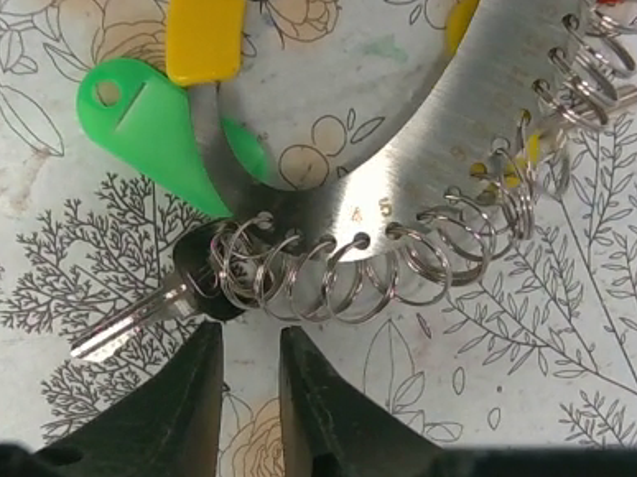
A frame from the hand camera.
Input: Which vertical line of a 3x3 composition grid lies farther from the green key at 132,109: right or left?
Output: right
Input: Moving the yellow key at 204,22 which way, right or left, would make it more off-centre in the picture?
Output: left
